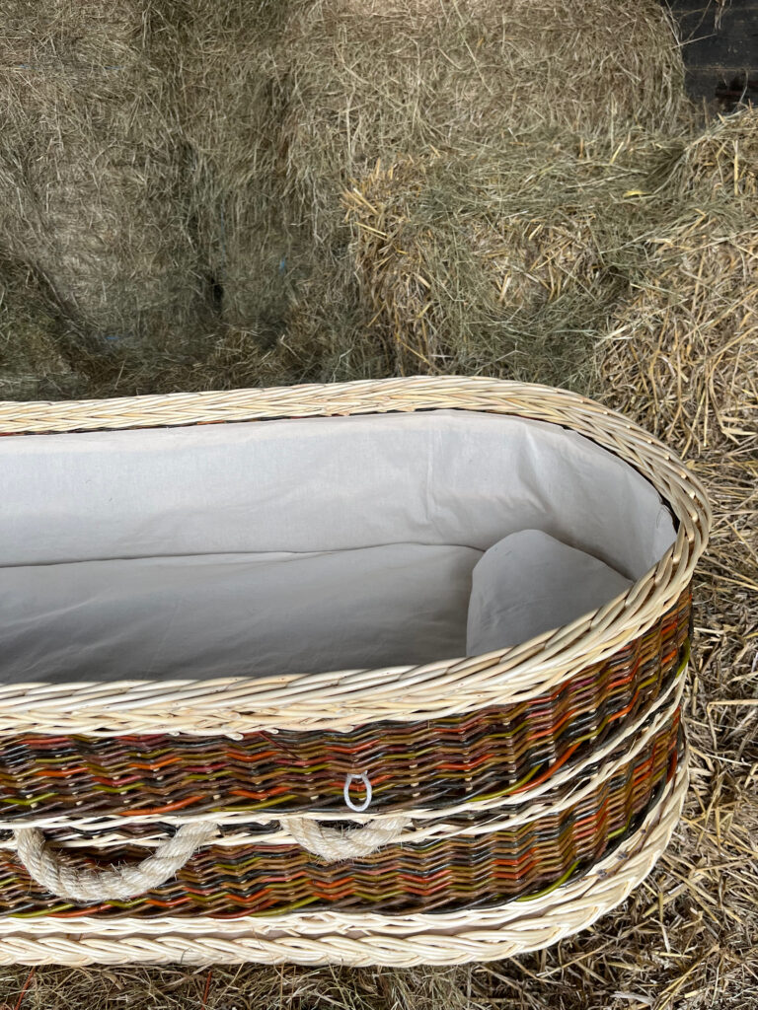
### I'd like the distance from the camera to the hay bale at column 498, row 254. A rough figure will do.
Approximately 265 cm.

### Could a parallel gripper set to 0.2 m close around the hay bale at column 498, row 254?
Nope.

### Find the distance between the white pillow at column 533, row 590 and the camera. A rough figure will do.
Approximately 212 cm.

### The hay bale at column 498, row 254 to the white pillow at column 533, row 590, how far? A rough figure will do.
Approximately 80 cm.

